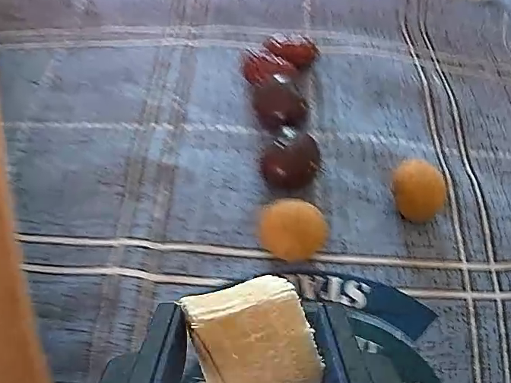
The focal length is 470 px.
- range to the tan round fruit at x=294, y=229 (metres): 0.19
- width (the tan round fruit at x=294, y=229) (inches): 1
